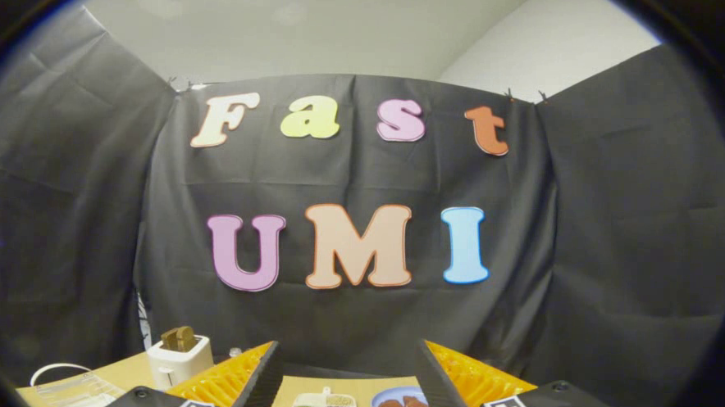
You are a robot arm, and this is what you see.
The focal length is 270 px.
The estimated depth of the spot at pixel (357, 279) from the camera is 84.2 centimetres.
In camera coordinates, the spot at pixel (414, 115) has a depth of 104.6 centimetres.
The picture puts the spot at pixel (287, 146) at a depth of 100.1 centimetres.
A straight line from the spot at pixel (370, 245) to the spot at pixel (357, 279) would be 13.7 centimetres long.
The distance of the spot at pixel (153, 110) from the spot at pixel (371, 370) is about 157.7 centimetres.
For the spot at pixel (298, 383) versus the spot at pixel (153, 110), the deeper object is the spot at pixel (153, 110).
